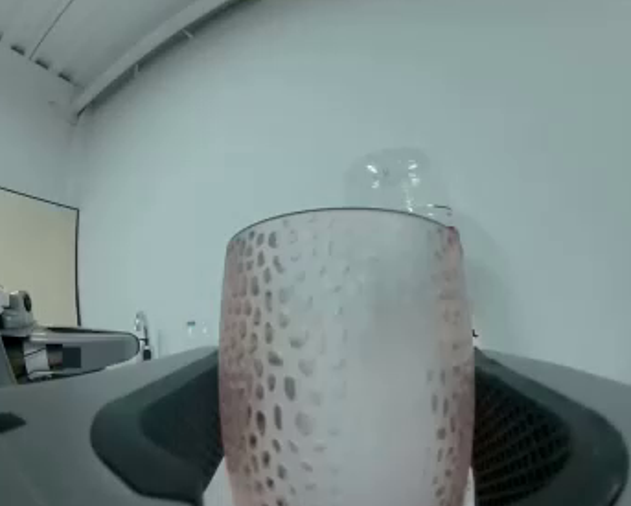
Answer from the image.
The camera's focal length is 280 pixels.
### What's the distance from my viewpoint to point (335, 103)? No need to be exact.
Estimated at 94cm.

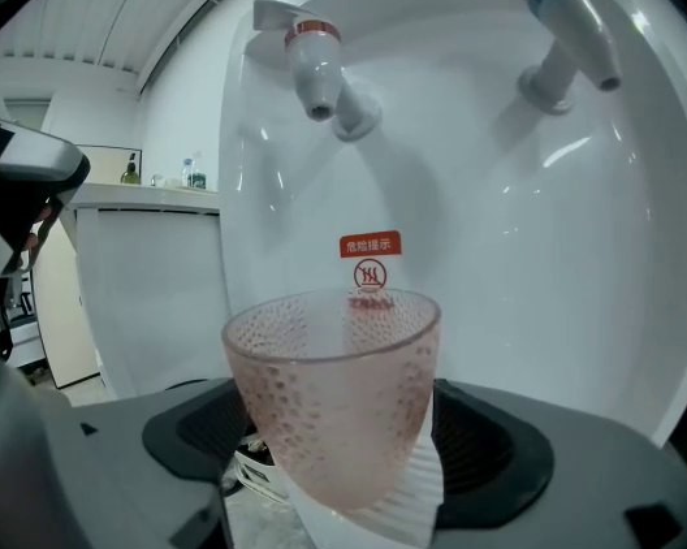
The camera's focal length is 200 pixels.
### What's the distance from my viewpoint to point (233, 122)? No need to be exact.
Estimated at 11cm.

